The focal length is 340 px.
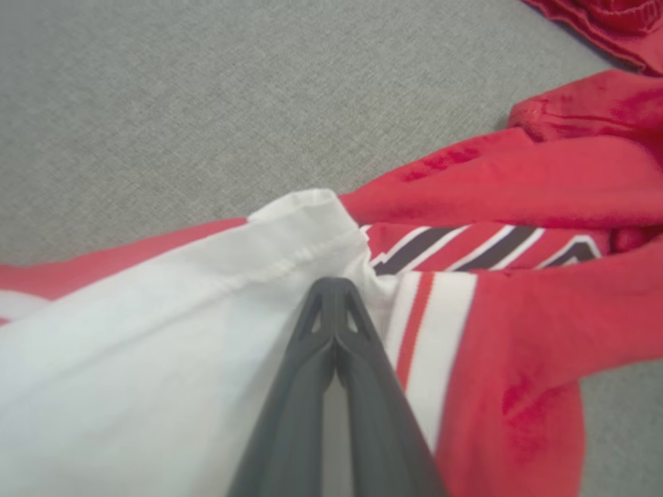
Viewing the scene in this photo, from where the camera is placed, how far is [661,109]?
0.457 ft

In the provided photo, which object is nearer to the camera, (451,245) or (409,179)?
(451,245)

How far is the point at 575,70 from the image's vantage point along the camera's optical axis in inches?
8.09

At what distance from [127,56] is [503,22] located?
8.31 inches

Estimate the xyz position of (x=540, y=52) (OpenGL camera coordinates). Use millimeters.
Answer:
(127, 120, -204)

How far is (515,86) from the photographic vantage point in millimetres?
185

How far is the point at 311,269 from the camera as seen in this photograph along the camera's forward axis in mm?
98

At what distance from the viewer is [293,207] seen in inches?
3.76

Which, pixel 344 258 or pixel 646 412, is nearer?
pixel 344 258

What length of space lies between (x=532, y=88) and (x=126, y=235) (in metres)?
0.214

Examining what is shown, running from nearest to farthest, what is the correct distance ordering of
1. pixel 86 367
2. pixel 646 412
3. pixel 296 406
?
pixel 296 406, pixel 86 367, pixel 646 412

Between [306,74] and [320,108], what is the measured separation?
2.1 centimetres

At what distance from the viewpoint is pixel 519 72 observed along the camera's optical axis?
0.191 m

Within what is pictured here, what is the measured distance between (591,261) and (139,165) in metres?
0.160

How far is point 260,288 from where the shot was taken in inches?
3.81

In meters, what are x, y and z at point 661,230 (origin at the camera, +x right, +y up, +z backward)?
(0.122, 0.007, -0.118)

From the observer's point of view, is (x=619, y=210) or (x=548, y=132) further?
(x=548, y=132)

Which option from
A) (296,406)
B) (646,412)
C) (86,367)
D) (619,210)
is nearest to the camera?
(296,406)

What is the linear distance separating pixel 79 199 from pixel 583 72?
27.8 centimetres

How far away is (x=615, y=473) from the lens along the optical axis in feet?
0.417

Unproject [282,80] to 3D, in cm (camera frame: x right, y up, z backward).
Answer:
(-2.3, 7.7, -15.9)

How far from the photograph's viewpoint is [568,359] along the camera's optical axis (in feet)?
0.291

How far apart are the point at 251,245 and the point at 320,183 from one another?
5.6 cm
